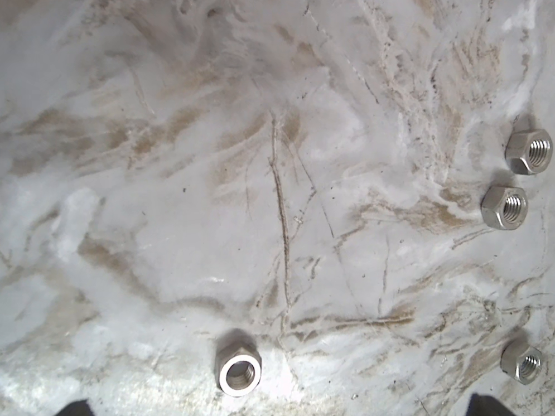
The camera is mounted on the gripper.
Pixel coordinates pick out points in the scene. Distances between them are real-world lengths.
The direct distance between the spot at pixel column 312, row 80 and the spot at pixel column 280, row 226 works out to 3 inches.
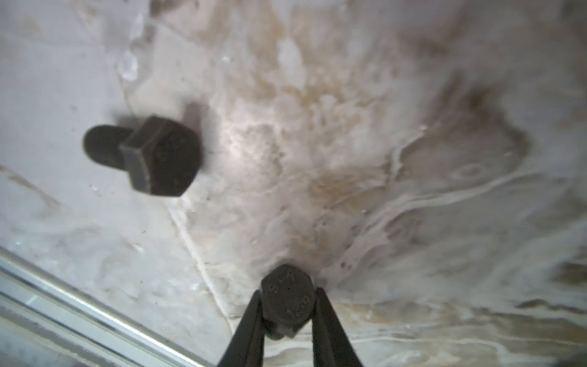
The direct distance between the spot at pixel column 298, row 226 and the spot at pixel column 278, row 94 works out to 2 inches.
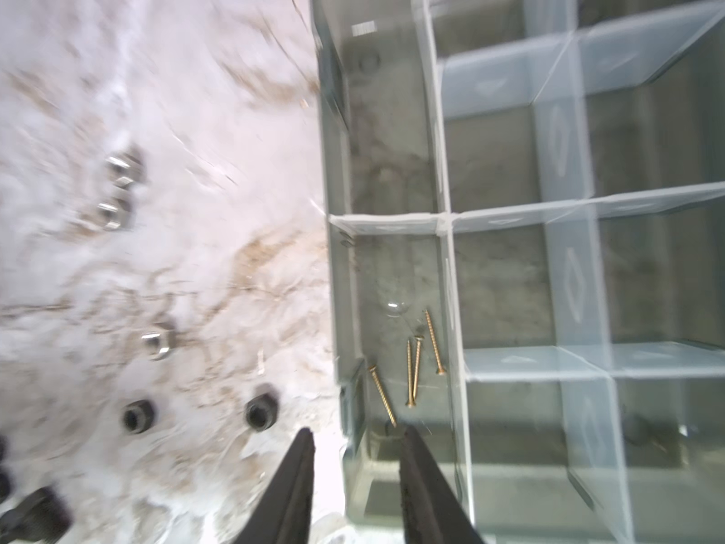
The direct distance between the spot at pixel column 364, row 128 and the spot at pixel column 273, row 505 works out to 8 inches.
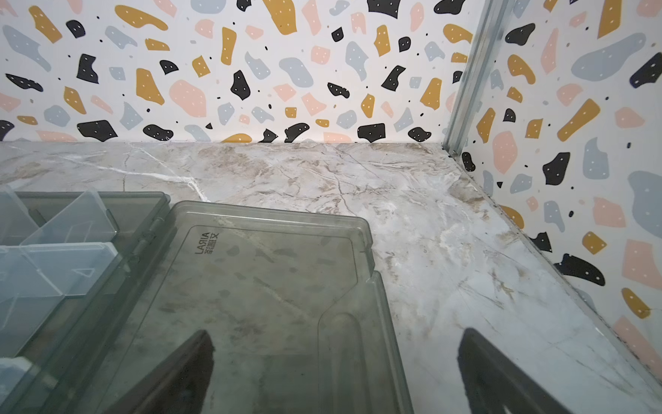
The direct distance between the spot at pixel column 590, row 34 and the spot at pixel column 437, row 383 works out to 15 inches.
